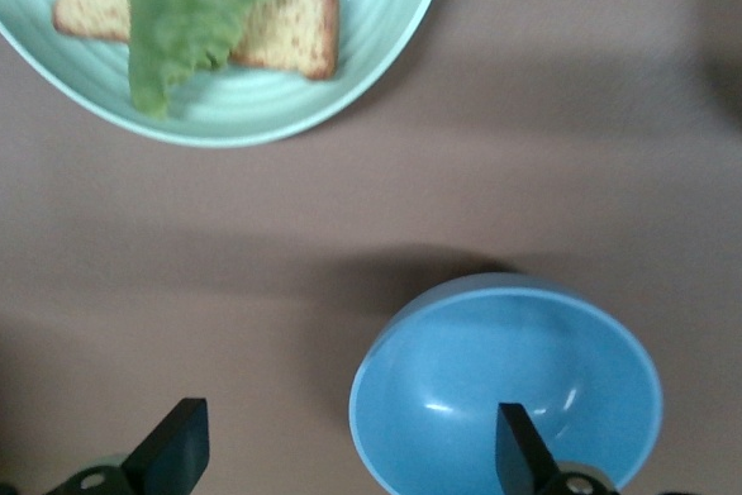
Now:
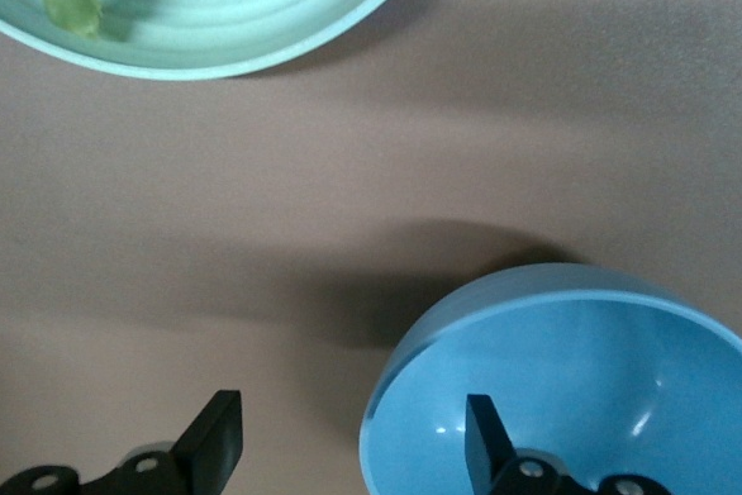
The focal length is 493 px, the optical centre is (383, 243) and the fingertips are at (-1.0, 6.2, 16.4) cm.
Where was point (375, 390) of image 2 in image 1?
[362, 363]
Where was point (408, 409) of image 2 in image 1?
[389, 385]
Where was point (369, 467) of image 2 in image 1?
[357, 431]
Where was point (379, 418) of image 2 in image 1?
[365, 391]
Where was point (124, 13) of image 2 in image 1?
[182, 99]
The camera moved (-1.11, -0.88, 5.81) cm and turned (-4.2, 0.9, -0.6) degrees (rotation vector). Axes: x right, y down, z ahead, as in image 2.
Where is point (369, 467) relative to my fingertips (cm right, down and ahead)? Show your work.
Match in image 1: (357, 431)
Lens distortion: small
With the camera's turn undone = (357, 431) rotated by (4.2, -0.9, 0.6) degrees = (348, 391)
Disparity in y = 391 - 467 = -76 px
Pixels from centre = 391 - 243 = 148 px
Depth = (focal length · move down - pixels from centre · move ahead) / disparity = (493 · (-0.88) - 148 · 5.81) / (-76) = (-433.84 - 859.88) / (-76) = -1293.72 / (-76) = 17.0 cm
Right of the camera = (x - centre x) · depth / focal length = (369 - 383) · 17.0 / 493 = -0.5 cm
Down from the camera = (y - centre y) · depth / focal length = (467 - 243) · 17.0 / 493 = 7.7 cm
Offset = (right, down, depth) - fingertips = (-0.5, 7.7, 17.0) - (-1.0, 6.2, 16.4) = (0.5, 1.5, 0.6) cm
Between the fingers? maybe
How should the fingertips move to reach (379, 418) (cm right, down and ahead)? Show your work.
Match in image 1: (365, 391)
Lens distortion: small
With the camera's turn undone = (365, 391) rotated by (4.2, -0.9, 0.6) degrees = (356, 352)
Disparity in y = 352 - 418 = -66 px
Pixels from centre = 352 - 243 = 109 px
Depth = (focal length · move down - pixels from centre · move ahead) / disparity = (493 · (-0.88) - 109 · 5.81) / (-66) = (-433.84 - 633.29) / (-66) = -1067.13 / (-66) = 16.2 cm
Right of the camera = (x - centre x) · depth / focal length = (379 - 383) · 16.2 / 493 = -0.1 cm
Down from the camera = (y - centre y) · depth / focal length = (418 - 243) · 16.2 / 493 = 5.8 cm
Offset = (right, down, depth) - fingertips = (-0.1, 5.8, 16.2) - (-1.0, 6.2, 16.4) = (0.9, -0.4, -0.2) cm
Between the fingers? yes
